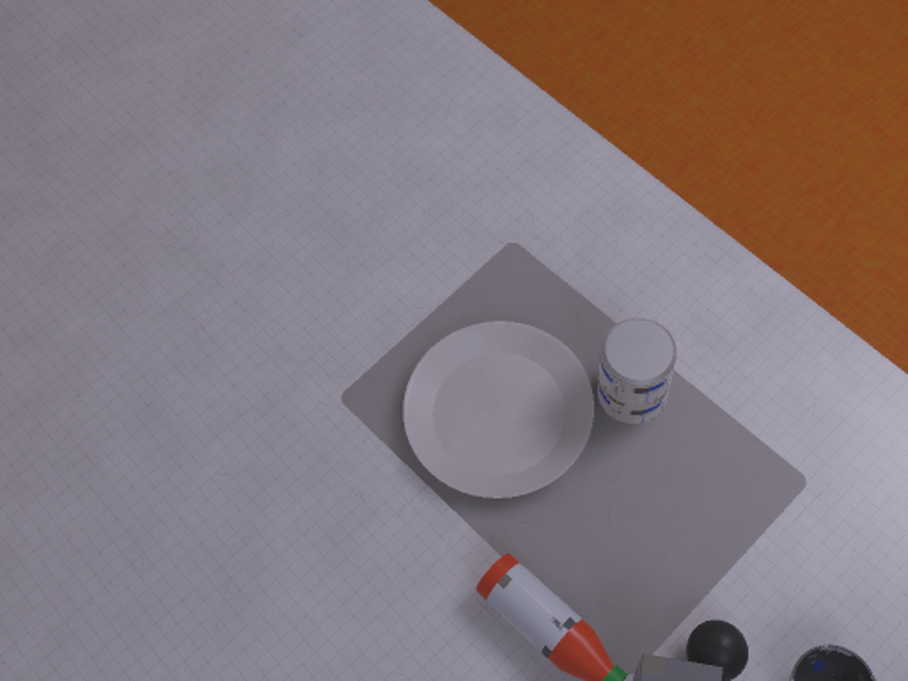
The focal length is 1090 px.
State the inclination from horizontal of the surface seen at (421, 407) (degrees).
30
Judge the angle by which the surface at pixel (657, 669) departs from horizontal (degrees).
0
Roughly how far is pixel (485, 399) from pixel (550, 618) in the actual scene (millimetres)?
256
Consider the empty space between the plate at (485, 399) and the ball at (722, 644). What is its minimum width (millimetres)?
198
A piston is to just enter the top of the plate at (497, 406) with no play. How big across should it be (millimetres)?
200
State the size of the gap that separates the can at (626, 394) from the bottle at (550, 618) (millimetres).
187
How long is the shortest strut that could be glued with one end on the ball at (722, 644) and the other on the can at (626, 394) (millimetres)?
217
